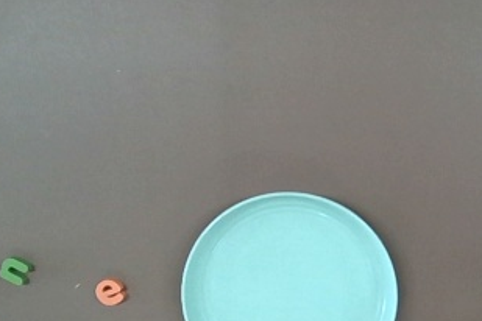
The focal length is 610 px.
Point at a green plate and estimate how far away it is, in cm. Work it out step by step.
Pixel: (290, 295)
Opposite edges: (181, 295), (398, 295)
Size in the image = 398 - 181 = 217 px
Physical size: about 20.0 cm
Distance = focal length * physical size / size in the image = 610 * 20.0 / 217 = 56.2 cm
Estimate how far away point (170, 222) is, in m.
0.57
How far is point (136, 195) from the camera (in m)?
0.56
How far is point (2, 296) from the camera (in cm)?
58.7
